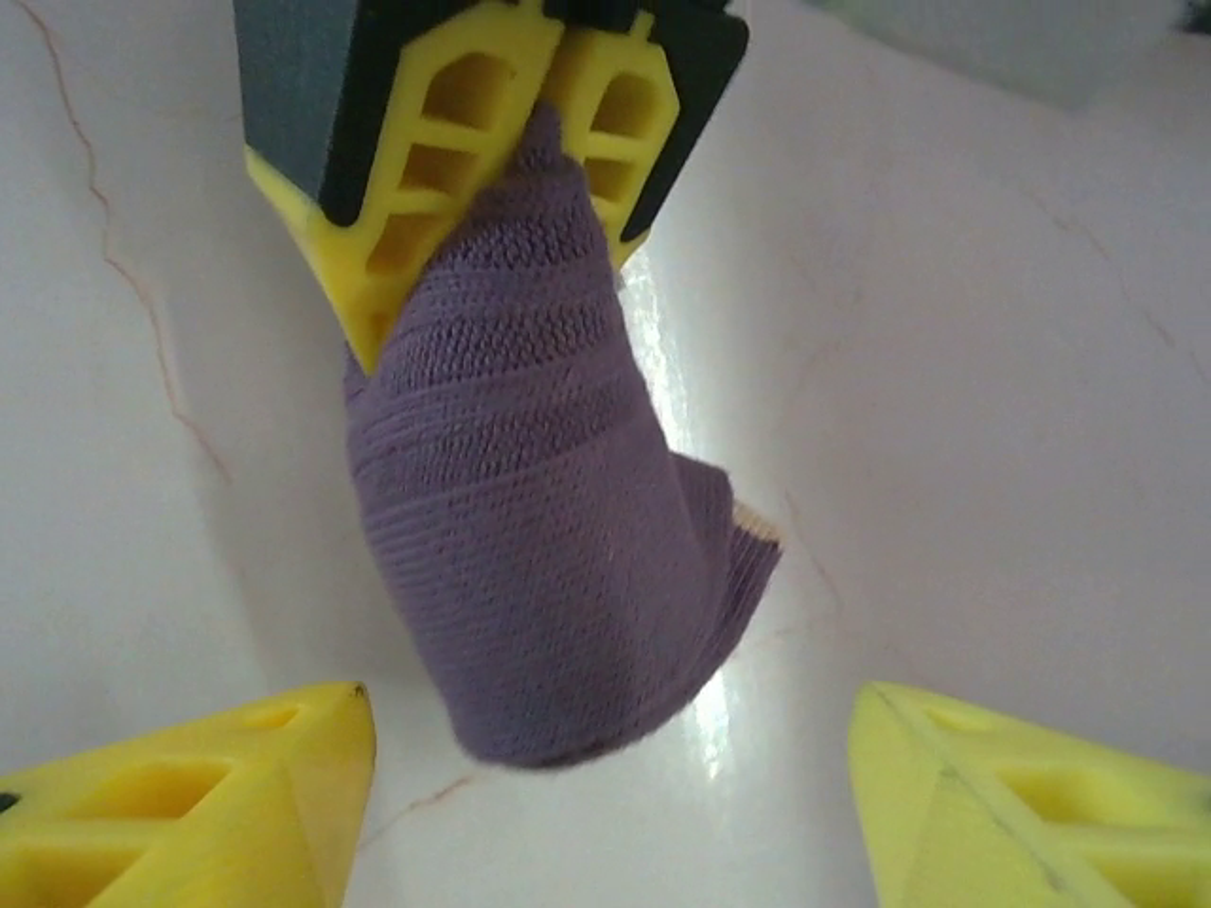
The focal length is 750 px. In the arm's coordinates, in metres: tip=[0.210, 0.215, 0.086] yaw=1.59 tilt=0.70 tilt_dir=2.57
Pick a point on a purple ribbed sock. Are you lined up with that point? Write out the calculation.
Purple ribbed sock: at (574, 572)
Where the gripper would land if it went straight down: (559, 690)
Error right in the picture ≈ 0.001 m
Error up in the picture ≈ 0.018 m
Picture right, in the arm's axes = (cos(yaw), sin(yaw)) = (cos(1.59), sin(1.59)) = (-0.019, 1.000)
Picture up, in the arm's axes = (-sin(yaw), cos(yaw)) = (-1.000, -0.019)
Move = error right × picture right + error up × picture up = 0.001 × (-0.019, 1.000) + 0.018 × (-1.000, -0.019) = (-0.018, 0.001) m
New position = tip + move = (0.210, 0.215) + (-0.018, 0.001) = (0.192, 0.216) m
Distance to move = √((-0.018)² + 0.001²) = 0.018 m
Lined up (within 0.02 m)? 0.018 < 0.02, so yes
